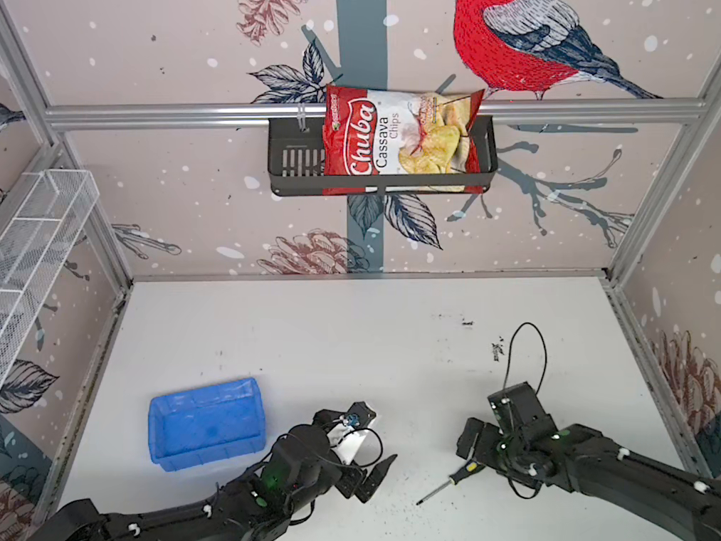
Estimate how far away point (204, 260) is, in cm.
124.4
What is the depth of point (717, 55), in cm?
88.4
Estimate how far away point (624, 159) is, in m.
1.049
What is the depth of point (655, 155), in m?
1.040
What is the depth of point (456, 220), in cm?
117.0
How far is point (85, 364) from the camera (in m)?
1.139
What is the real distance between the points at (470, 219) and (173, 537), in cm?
91.5
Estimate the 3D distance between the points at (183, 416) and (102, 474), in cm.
16.8
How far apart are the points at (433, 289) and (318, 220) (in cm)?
32.8
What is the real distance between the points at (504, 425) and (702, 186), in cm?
67.8
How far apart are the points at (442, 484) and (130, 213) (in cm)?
86.0
